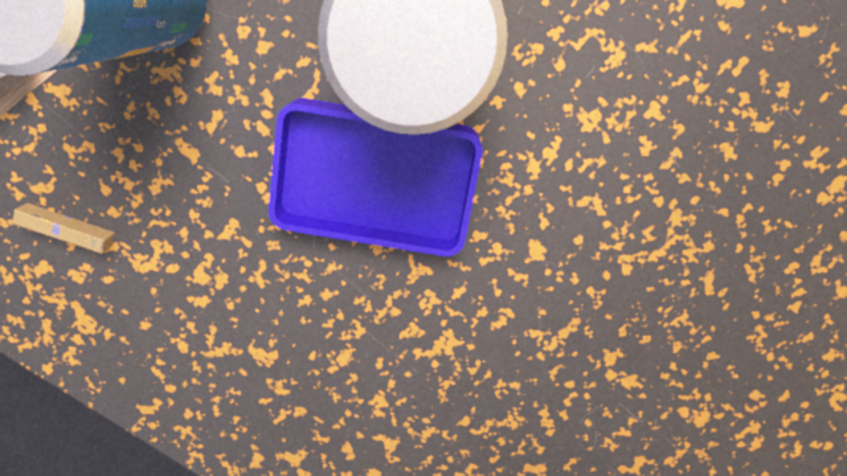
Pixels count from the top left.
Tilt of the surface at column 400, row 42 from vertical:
90 deg
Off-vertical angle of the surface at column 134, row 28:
0 deg
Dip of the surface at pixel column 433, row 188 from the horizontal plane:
0 deg
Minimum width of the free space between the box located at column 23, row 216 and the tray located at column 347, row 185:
3.8 in
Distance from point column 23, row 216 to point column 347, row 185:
7.0 in
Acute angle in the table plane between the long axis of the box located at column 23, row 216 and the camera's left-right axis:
20 deg
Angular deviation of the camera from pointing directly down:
20 deg
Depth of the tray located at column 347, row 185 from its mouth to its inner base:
0.7 in
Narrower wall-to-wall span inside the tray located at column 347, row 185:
2.4 in
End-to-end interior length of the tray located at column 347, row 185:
3.9 in
